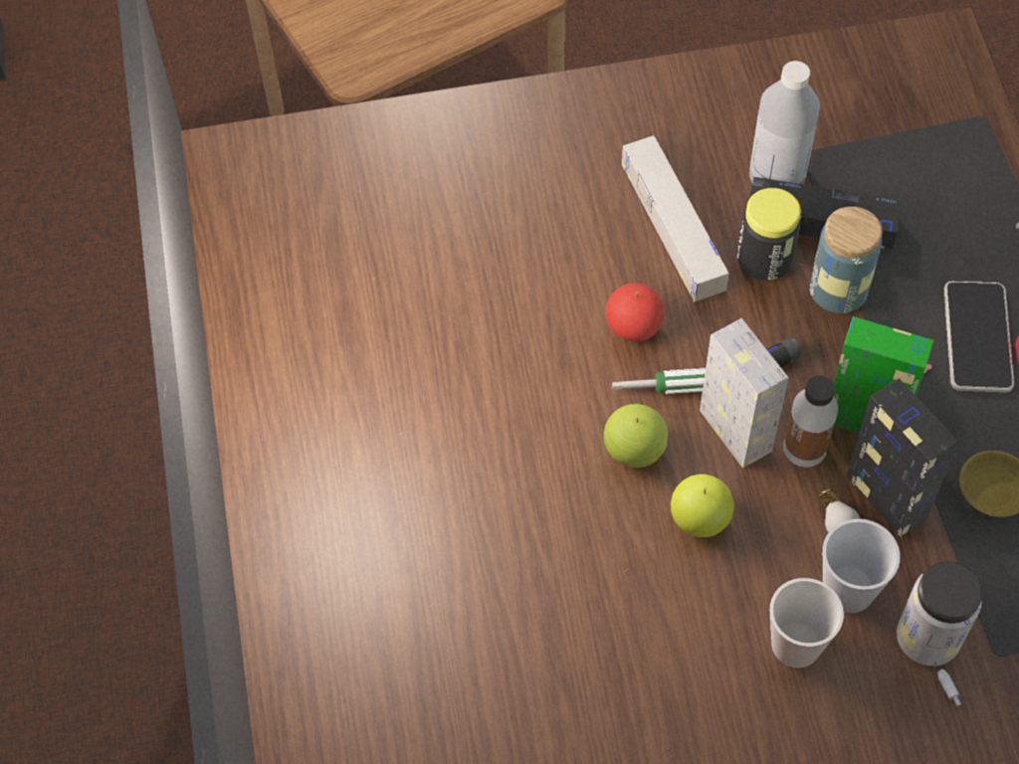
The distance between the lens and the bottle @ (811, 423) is 1.94 m.
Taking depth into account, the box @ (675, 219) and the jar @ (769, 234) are 0.13 m apart.
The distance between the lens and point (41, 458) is 3.11 m.
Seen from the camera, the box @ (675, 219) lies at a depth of 2.14 m.
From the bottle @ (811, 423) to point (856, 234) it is 0.23 m.
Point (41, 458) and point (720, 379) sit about 1.54 m from each other.
